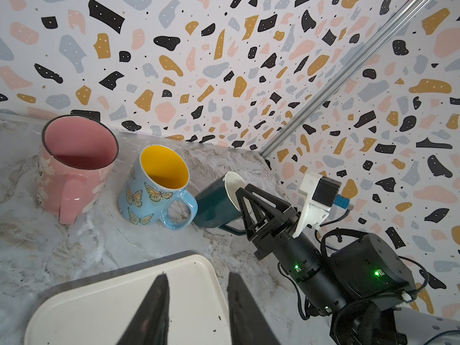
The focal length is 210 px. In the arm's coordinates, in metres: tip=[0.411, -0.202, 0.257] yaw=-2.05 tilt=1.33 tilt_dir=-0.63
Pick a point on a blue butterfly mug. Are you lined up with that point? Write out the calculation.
Blue butterfly mug: pixel (148, 185)
Where the gripper would land if lowered vertically: below the image
Gap right in the image ≈ 0.002 m
Gap up in the image ≈ 0.170 m
Image right, in the arm's axes = (cos(yaw), sin(yaw)) = (cos(-2.05), sin(-2.05)) = (-0.461, -0.887)
Image up, in the arm's axes = (-sin(yaw), cos(yaw)) = (0.887, -0.461)
Move = gap right · image right + gap up · image up = 0.002 · (-0.461, -0.887) + 0.170 · (0.887, -0.461) = (0.150, -0.080) m
Target = tip + move = (0.411, -0.202) + (0.150, -0.080) = (0.561, -0.282) m
Distance to move = √(0.150² + (-0.080)²) = 0.170 m
Lined up (within 0.02 m)? 0.170 ≥ 0.02, so no
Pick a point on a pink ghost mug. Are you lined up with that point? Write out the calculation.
Pink ghost mug: pixel (80, 145)
Where the gripper would land if lowered vertically: below the image
Gap right in the image ≈ -0.103 m
Gap up in the image ≈ 0.213 m
Image right, in the arm's axes = (cos(yaw), sin(yaw)) = (cos(-2.05), sin(-2.05)) = (-0.461, -0.887)
Image up, in the arm's axes = (-sin(yaw), cos(yaw)) = (0.887, -0.461)
Move = gap right · image right + gap up · image up = -0.103 · (-0.461, -0.887) + 0.213 · (0.887, -0.461) = (0.236, -0.007) m
Target = tip + move = (0.411, -0.202) + (0.236, -0.007) = (0.647, -0.209) m
Distance to move = √(0.236² + (-0.007)²) = 0.236 m
Lined up (within 0.02 m)? 0.236 ≥ 0.02, so no
